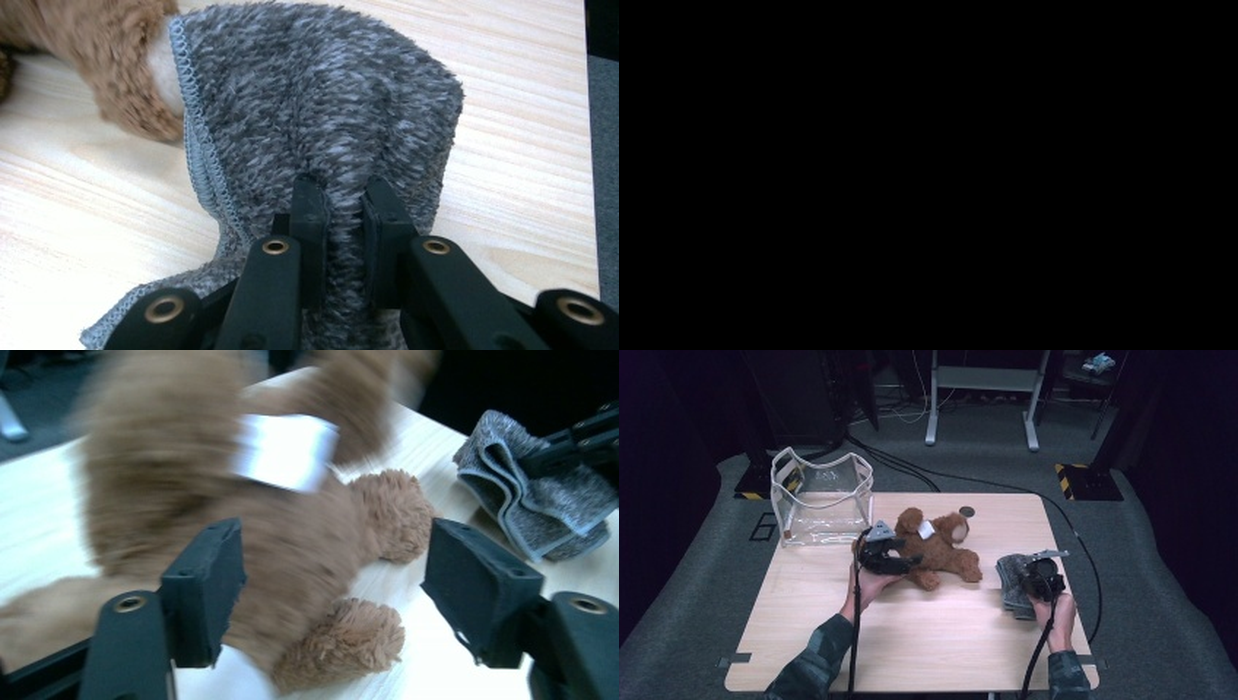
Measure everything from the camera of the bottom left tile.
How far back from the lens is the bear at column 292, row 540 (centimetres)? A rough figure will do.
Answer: Approximately 17 centimetres.
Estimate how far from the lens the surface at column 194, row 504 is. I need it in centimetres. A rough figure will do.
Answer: Approximately 16 centimetres.
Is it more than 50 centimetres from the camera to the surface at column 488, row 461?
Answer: Nope.
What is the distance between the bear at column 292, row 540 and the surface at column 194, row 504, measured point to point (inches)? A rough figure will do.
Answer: Approximately 2 inches.
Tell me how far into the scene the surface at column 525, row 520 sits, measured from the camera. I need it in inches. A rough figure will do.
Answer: Approximately 11 inches.
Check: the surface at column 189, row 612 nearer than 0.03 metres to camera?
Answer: Nope.
